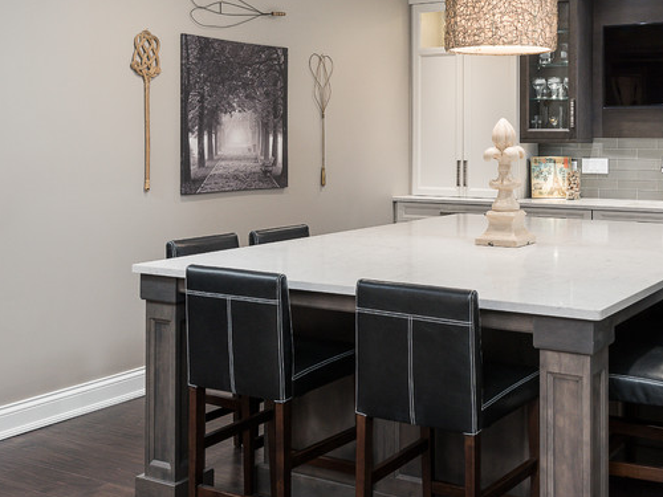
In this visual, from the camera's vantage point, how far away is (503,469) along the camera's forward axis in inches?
115

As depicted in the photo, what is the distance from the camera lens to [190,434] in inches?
117

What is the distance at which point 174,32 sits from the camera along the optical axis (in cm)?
481

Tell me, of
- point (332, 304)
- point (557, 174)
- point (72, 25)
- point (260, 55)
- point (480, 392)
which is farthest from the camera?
point (557, 174)

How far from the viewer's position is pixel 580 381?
2344 millimetres

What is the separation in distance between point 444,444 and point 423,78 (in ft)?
13.6

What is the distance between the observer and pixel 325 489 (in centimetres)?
327

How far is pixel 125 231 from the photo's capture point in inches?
185

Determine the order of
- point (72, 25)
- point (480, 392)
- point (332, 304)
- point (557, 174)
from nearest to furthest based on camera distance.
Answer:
point (480, 392), point (332, 304), point (72, 25), point (557, 174)

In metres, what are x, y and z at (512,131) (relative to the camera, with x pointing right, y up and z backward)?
(0.73, 0.47, -3.53)

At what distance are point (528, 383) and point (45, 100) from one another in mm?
2753

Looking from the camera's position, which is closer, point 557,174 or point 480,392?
point 480,392

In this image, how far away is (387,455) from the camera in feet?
9.98

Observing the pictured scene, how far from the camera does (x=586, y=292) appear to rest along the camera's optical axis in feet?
8.17

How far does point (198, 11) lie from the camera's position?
4.91m

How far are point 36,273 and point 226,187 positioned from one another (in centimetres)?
119

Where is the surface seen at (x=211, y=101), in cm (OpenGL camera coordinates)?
(-65, 81, -501)

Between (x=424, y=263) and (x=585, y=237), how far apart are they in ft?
3.51

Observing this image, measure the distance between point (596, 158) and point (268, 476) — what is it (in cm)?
395

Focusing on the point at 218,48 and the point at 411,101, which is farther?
the point at 411,101

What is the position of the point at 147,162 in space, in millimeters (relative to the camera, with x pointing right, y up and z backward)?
(-925, 445, -4725)

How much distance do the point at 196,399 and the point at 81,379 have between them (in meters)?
1.79

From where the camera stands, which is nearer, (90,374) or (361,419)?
(361,419)
